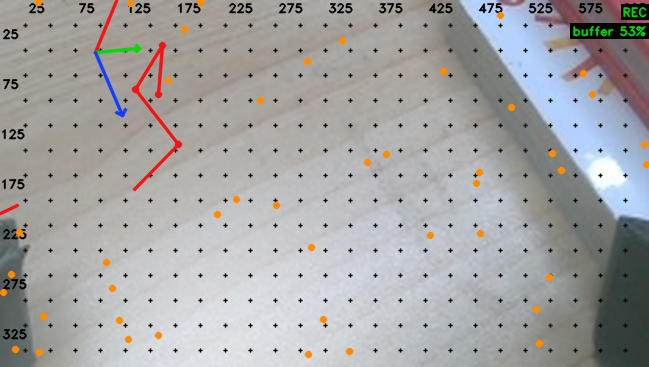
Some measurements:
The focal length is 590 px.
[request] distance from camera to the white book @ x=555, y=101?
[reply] About 11.1 centimeters.
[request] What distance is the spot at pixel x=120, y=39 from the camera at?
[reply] About 12.3 centimeters from the camera.
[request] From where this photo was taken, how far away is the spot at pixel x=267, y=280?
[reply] It's about 10.0 centimeters away.
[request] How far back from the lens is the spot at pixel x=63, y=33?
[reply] The camera is 12.2 centimeters from the spot at pixel x=63, y=33.
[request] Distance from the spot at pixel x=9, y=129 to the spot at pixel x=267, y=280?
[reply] That's roughly 6.0 centimeters.
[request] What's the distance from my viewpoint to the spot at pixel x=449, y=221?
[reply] Maybe 10.9 centimeters.
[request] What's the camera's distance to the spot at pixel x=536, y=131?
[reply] It's 11.2 centimeters away.
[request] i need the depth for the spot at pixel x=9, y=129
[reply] The spot at pixel x=9, y=129 sits about 11.0 centimeters away.
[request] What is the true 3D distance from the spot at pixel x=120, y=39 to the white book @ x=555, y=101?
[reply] Around 8.6 centimeters.
